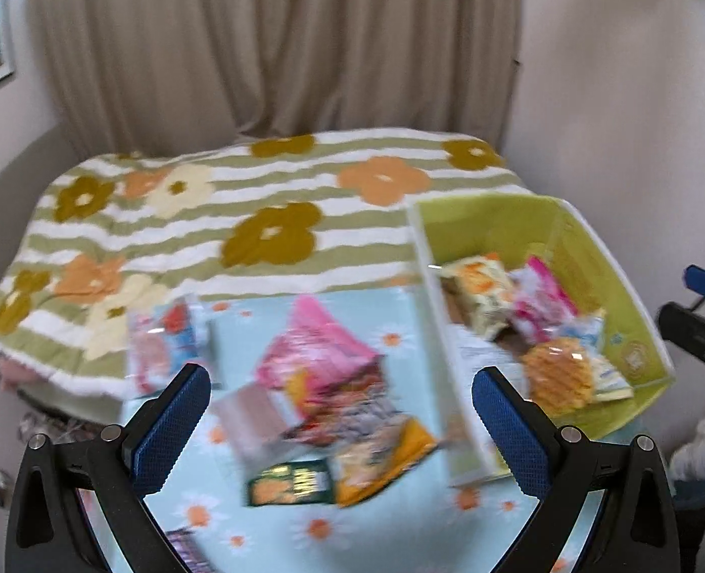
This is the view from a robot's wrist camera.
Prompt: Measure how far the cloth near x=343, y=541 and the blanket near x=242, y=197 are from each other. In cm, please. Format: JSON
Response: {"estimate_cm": 93.0}

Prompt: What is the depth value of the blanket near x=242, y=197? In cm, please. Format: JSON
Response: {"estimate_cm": 91.5}

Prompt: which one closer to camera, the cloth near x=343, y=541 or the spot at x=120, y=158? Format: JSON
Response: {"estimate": "cloth near x=343, y=541"}

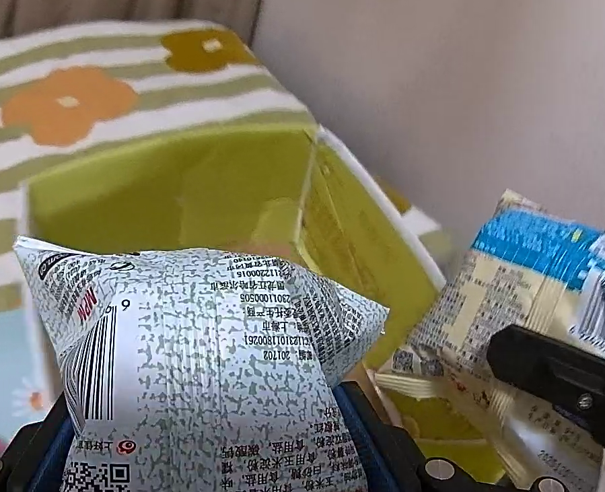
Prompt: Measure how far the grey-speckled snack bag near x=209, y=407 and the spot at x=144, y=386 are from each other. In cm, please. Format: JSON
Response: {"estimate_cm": 1.2}

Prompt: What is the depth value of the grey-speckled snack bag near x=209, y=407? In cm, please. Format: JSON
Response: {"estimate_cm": 6.9}

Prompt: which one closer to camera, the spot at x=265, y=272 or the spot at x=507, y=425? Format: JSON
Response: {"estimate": "spot at x=265, y=272"}

